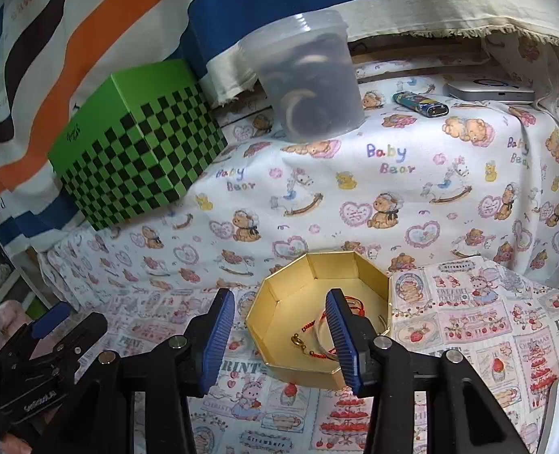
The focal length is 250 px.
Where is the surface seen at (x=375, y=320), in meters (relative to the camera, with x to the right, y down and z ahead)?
(0.085, 0.082, 0.196)

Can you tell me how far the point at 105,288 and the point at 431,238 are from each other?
547mm

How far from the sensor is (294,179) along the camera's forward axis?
7.93 inches

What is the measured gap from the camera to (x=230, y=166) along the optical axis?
221 millimetres

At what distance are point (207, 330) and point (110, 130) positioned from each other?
0.193m

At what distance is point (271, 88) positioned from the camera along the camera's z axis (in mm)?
183

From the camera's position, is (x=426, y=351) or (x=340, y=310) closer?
(x=340, y=310)

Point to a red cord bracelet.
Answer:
(311, 327)

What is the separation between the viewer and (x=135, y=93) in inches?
6.38

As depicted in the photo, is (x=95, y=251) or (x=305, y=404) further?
(x=95, y=251)

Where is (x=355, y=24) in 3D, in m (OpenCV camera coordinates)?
(0.076, -0.205, 0.179)

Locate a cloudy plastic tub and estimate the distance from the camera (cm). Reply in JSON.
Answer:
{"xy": [309, 79], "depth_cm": 16.4}

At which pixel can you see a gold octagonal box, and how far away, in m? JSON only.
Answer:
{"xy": [281, 314], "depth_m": 0.240}

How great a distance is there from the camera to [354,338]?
82mm

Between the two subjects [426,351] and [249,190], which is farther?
[249,190]

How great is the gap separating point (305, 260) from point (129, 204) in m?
0.190

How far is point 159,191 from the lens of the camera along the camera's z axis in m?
0.206

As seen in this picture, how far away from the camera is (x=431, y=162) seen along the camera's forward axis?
0.157 m

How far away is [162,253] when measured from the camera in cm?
29.4

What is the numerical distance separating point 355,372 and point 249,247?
0.199 metres
